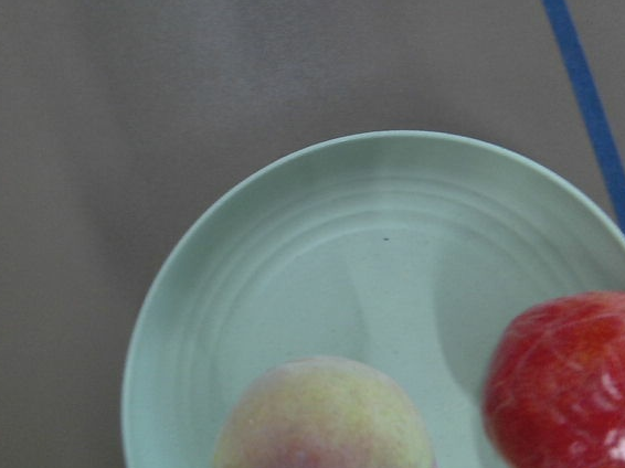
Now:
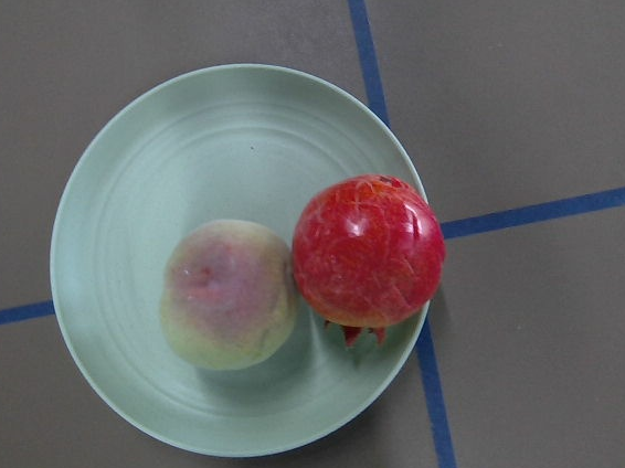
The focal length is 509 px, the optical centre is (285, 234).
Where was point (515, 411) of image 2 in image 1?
out of view
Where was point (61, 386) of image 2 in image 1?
out of view
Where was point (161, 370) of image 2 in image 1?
out of view
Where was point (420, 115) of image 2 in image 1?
out of view
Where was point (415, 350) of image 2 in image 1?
out of view
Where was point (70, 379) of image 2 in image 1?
out of view
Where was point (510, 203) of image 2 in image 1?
out of view
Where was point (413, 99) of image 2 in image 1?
out of view
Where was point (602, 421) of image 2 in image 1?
out of view
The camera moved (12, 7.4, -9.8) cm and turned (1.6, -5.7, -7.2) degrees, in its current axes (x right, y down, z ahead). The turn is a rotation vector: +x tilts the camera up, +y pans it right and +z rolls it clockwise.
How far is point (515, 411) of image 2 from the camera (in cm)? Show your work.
In image 1: out of view, so can't triangulate
Depth by eye: about 29.4 cm
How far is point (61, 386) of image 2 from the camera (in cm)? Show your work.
In image 1: out of view, so can't triangulate
Depth by eye: about 33.9 cm
